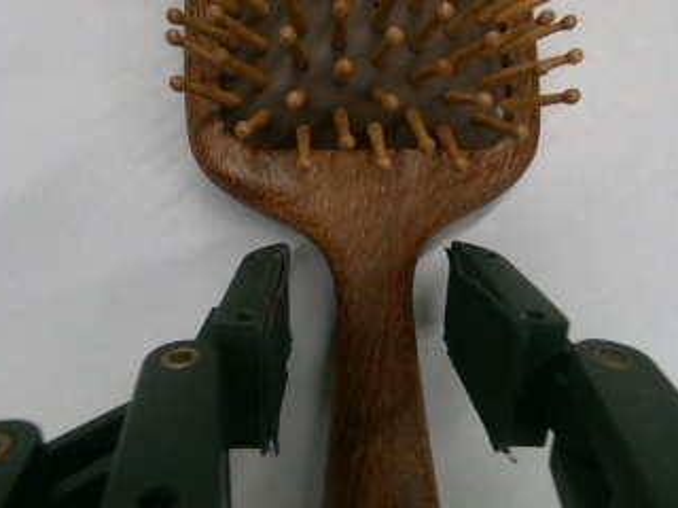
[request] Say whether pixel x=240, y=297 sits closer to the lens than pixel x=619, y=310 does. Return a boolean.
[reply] true
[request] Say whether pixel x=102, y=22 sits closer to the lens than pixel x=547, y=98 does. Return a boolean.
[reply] false
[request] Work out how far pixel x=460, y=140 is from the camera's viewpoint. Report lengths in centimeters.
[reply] about 10.2 centimeters
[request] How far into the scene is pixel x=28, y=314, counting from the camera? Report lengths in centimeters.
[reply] about 10.4 centimeters
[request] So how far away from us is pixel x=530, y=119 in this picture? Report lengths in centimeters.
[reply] about 9.7 centimeters
